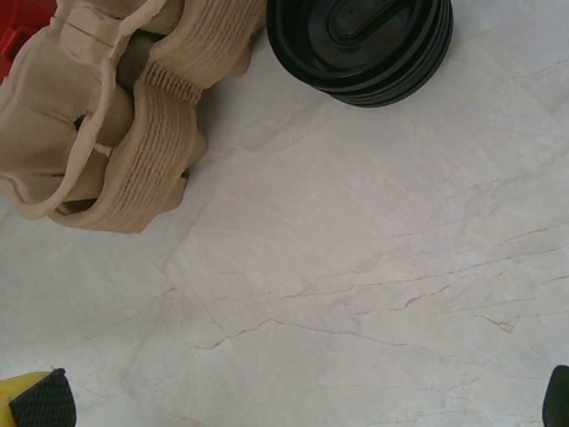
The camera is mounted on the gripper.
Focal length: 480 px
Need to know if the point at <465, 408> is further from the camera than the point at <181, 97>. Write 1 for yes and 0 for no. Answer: 0
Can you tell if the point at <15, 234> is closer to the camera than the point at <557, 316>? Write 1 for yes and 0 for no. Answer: 0
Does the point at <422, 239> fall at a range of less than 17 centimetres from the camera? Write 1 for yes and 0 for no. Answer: 0
